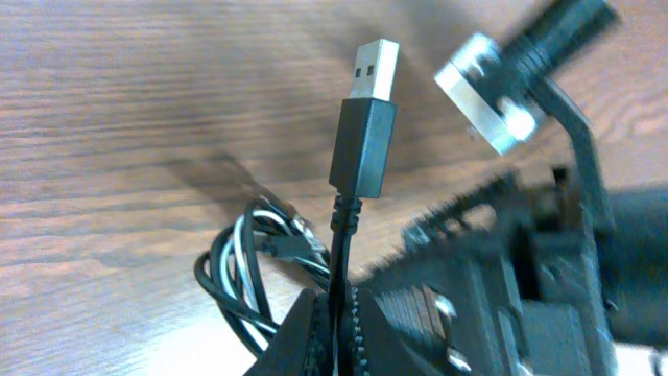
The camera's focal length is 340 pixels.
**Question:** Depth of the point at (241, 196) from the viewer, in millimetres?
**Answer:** Approx. 239 mm

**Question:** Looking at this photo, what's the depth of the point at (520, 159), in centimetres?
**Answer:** Approx. 34.3 cm

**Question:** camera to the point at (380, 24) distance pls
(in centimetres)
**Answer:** Approx. 31.0 cm

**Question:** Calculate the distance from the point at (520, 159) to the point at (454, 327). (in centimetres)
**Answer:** Approx. 28.1 cm

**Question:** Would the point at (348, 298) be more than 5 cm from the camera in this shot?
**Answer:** Yes

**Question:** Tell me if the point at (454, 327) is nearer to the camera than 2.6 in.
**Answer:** No

